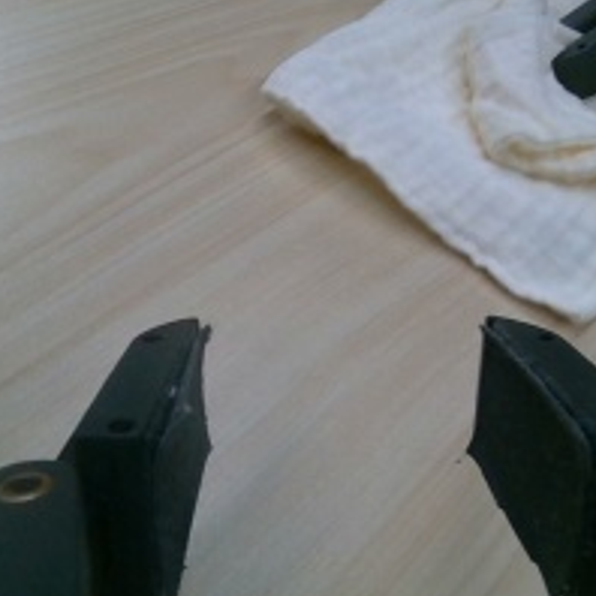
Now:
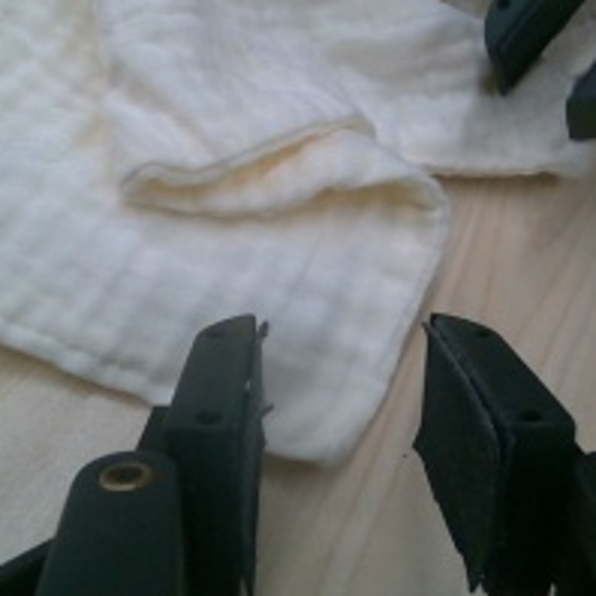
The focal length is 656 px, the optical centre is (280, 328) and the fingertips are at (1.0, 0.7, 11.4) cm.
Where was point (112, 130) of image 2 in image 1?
[486, 116]
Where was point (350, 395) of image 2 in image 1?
[593, 293]
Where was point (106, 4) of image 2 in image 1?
[488, 53]
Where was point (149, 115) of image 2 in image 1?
[511, 112]
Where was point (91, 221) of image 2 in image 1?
[461, 157]
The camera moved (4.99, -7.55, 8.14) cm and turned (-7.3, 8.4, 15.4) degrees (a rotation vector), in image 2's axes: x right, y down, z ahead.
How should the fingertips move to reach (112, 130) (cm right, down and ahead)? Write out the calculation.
In image 1: (486, 116)
Lens distortion: small
Corrected for the turn = (486, 116) rotated by (7.3, -8.4, -15.4) degrees = (318, -9)
Disparity in x = 318 - 112 = 206 px
Pixels from centre = 318 - 280 = 38 px
Depth = (focal length * move right - pixels from centre * move ahead) / disparity = (656 * 4.99 - 38 * 8.14) / 206 = (3273.44 - 309.32) / 206 = 2964.12 / 206 = 14.4 cm
Right of the camera = (x - centre x) * depth / focal length = (112 - 280) * 14.4 / 656 = -3.7 cm
Down from the camera = (y - centre y) * depth / focal length = (130 - 328) * 14.4 / 656 = -4.3 cm
From the fingertips = (right, down, depth) - fingertips = (-3.7, -4.3, 14.4) - (1.0, 0.7, 11.4) = (-4.7, -5.0, 3.0) cm
Would closing now pinch that exact spot? no
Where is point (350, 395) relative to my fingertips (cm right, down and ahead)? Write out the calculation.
In image 1: (593, 293)
Lens distortion: small
Corrected for the turn = (593, 293) rotated by (7.3, -8.4, -15.4) degrees = (458, 146)
Disparity in y = 146 - 395 = -249 px
Pixels from centre = 146 - 328 = -182 px
Depth = (focal length * move down - pixels from centre * move ahead) / disparity = (656 * (-7.55) - (-182) * 8.14) / (-249) = (-4952.8 - (-1481.48)) / (-249) = -3471.32 / (-249) = 13.9 cm
Right of the camera = (x - centre x) * depth / focal length = (350 - 280) * 13.9 / 656 = 1.5 cm
Down from the camera = (y - centre y) * depth / focal length = (395 - 328) * 13.9 / 656 = 1.4 cm
From the fingertips = (right, down, depth) - fingertips = (1.5, 1.4, 13.9) - (1.0, 0.7, 11.4) = (0.5, 0.7, 2.5) cm
Would closing now pinch that exact spot? no
